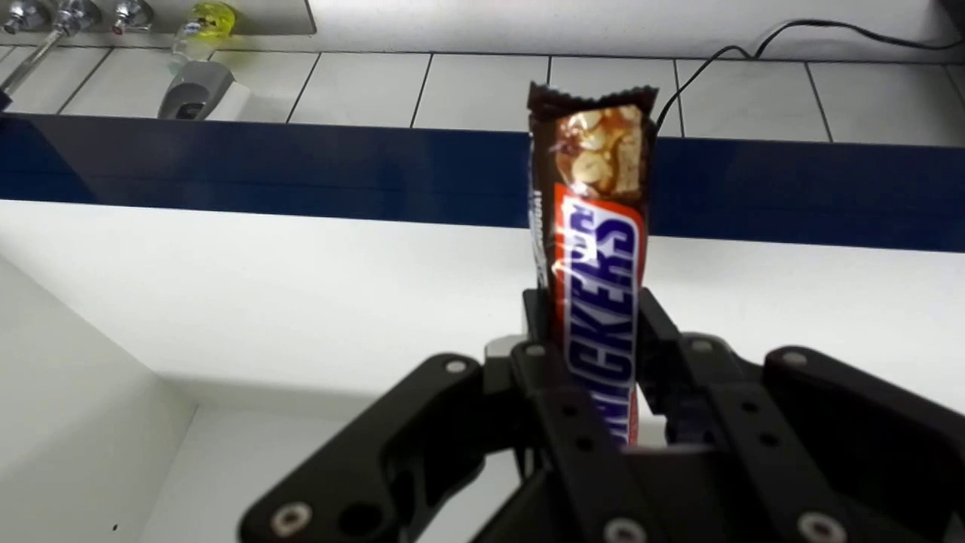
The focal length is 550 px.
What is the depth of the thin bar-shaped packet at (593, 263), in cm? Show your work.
Physical size ≈ 2.8 cm
Endpoints: (536, 262), (644, 264)
Size in pixels = sqrt((644 - 536)^2 + (264 - 262)^2) = 108 px
Depth = focal length * physical size / size in pixels = 550 * 2.8 / 108 = 14.3 cm
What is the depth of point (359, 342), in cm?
41.0
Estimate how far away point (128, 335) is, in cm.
44.8
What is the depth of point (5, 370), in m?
0.372
